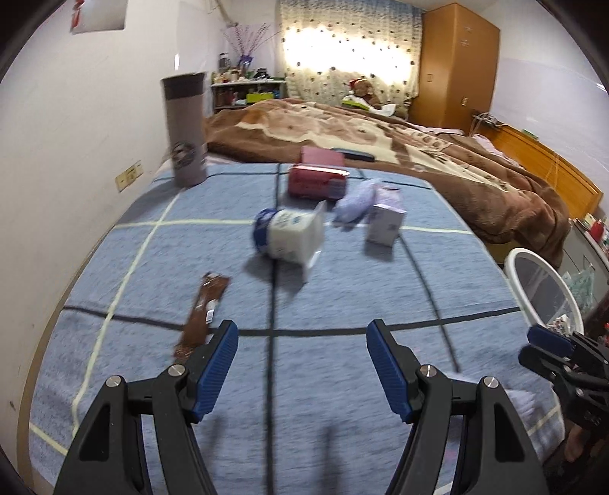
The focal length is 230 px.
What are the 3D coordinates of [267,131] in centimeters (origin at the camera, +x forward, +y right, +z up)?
(71.2, -11.8, 45.1)

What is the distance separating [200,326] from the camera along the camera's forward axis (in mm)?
172

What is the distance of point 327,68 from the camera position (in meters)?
1.82

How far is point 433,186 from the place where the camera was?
570 mm

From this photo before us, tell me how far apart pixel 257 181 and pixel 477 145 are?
68.57 inches

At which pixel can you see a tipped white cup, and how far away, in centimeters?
(291, 236), 20.4 centimeters

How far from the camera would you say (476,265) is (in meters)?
0.26

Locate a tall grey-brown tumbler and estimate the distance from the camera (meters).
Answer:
[185, 130], 0.287 meters

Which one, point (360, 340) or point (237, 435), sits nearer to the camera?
point (237, 435)

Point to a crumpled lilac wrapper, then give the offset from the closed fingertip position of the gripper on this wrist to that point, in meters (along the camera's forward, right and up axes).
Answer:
[356, 205], offset (0.153, 0.069, 0.107)

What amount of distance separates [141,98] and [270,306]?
1501mm

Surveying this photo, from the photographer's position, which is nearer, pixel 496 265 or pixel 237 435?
pixel 237 435

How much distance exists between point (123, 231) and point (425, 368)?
1.179 feet

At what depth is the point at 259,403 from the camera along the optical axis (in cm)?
13.9

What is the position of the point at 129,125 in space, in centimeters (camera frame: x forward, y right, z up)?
(85.5, -94.7, 75.6)

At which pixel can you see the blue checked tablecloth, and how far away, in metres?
(343, 289), 0.218 metres

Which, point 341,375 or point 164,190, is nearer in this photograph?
point 341,375

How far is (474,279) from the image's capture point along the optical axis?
0.780 feet

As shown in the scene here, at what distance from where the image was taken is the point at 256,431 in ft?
0.41

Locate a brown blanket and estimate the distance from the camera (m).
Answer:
(419, 152), 0.778 m

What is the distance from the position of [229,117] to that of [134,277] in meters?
0.77

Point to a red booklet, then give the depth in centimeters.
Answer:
[322, 156], 47.1 centimeters

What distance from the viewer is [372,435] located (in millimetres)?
125
